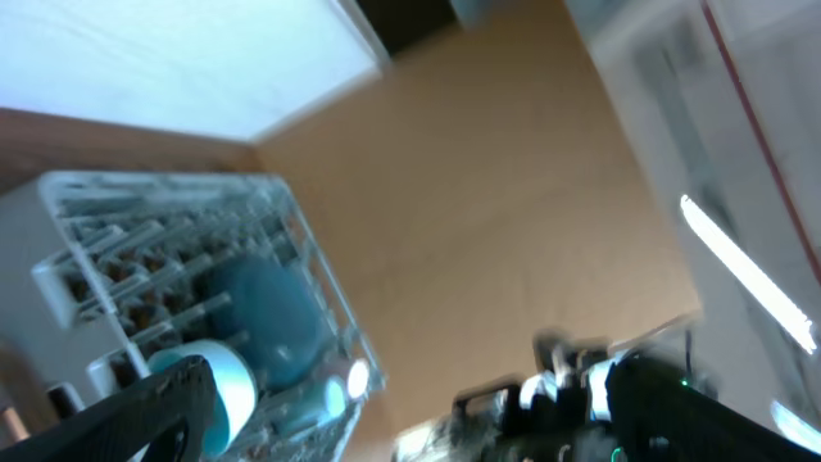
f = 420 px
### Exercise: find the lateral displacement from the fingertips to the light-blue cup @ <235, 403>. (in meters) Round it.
0.17 meters to the left to line up with the light-blue cup @ <235, 403>.

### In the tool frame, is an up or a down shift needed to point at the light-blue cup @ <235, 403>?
To aim directly at the light-blue cup @ <235, 403>, the end effector must shift, in its own frame, down.

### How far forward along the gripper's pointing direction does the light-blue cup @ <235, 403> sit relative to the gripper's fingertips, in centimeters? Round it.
21 centimeters along the approach axis.

